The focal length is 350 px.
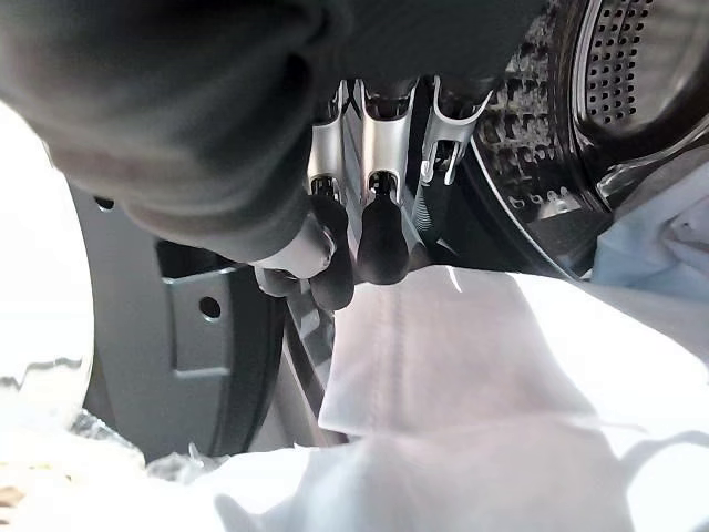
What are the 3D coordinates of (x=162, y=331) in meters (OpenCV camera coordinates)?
(-0.081, 0.023, 0.162)

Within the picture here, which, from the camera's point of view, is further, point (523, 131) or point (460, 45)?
point (523, 131)

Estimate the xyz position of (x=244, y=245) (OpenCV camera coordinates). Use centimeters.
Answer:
(-2.0, -0.8, 7.6)

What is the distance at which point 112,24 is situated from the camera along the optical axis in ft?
0.119

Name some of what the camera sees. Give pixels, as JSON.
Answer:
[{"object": "white cloth", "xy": [442, 377]}, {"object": "washing machine drum", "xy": [622, 65]}]

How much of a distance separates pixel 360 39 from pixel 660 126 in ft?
2.096

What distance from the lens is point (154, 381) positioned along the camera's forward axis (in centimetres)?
17.1

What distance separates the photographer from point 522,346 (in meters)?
0.160

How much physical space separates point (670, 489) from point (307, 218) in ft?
0.542

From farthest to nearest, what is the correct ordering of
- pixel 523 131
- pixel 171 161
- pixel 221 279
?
1. pixel 523 131
2. pixel 221 279
3. pixel 171 161

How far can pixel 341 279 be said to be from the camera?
0.131m

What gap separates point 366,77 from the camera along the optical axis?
0.217ft

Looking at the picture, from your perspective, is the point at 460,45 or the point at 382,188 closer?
the point at 460,45

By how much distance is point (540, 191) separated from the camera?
508 mm

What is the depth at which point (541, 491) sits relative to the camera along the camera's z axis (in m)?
0.131

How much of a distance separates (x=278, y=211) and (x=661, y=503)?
171 millimetres

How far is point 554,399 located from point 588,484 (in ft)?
0.106

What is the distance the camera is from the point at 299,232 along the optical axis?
0.086 metres
